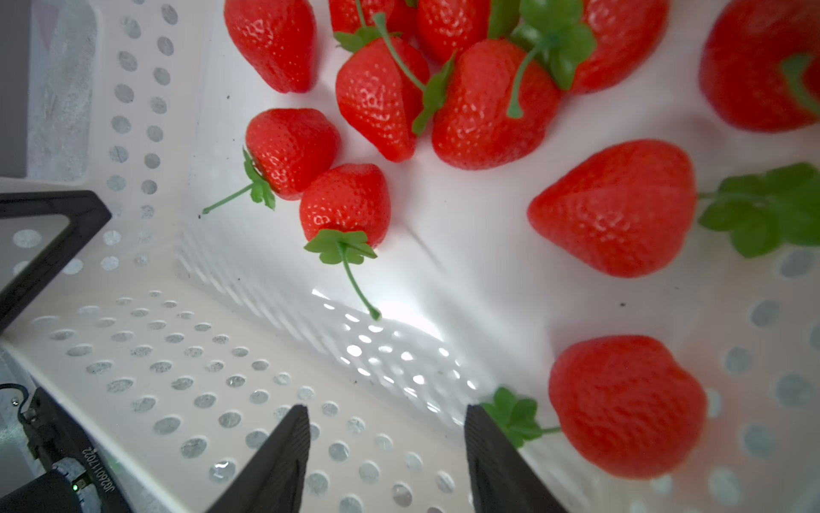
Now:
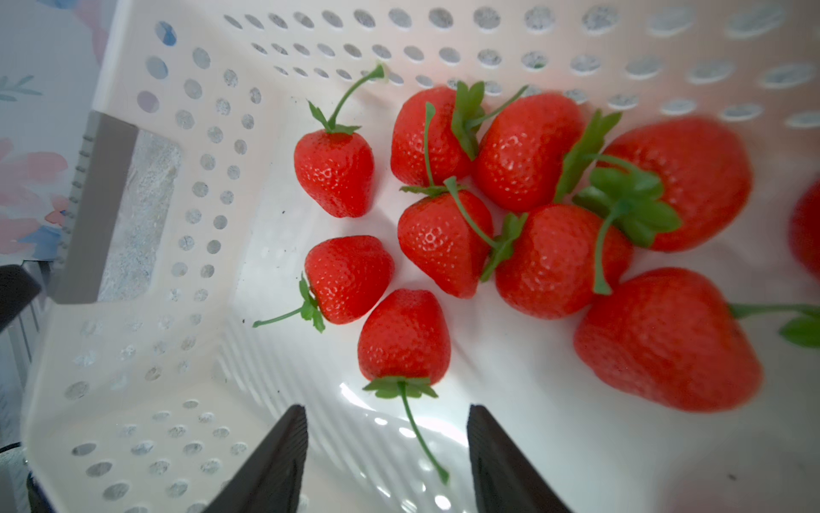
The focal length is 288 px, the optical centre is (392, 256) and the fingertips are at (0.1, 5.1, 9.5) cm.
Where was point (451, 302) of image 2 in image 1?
[394, 173]
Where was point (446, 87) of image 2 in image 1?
out of view
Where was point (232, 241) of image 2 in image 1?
[176, 131]
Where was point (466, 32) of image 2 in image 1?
out of view
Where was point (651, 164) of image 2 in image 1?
out of view
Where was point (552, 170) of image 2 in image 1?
[483, 5]
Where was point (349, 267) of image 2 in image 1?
[290, 129]
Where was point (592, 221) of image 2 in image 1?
[517, 54]
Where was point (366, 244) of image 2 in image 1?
[308, 114]
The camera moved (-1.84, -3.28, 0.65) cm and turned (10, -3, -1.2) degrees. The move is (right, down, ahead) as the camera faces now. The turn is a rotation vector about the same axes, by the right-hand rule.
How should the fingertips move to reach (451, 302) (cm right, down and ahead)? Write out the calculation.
In image 1: (394, 173)
Lens distortion: small, but non-square pixels can throw off triangulation
Depth: about 14.1 cm
Right of the camera: about 2.9 cm
Down from the camera: about 2.1 cm
From the fingertips = (right, down, depth) - fingertips = (2.9, 2.1, 14.1) - (0.1, 5.1, 9.5) = (2.8, -3.0, 4.6) cm
Between the fingers? no
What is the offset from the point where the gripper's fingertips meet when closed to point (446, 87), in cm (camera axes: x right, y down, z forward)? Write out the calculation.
In image 1: out of view, so can't triangulate
Depth: about 12.1 cm
Right of the camera: about 2.3 cm
Down from the camera: about -6.6 cm
From the fingertips = (right, down, depth) - fingertips = (2.3, -6.6, 12.1) - (0.1, 5.1, 9.5) = (2.2, -11.7, 2.6) cm
Between the fingers? no
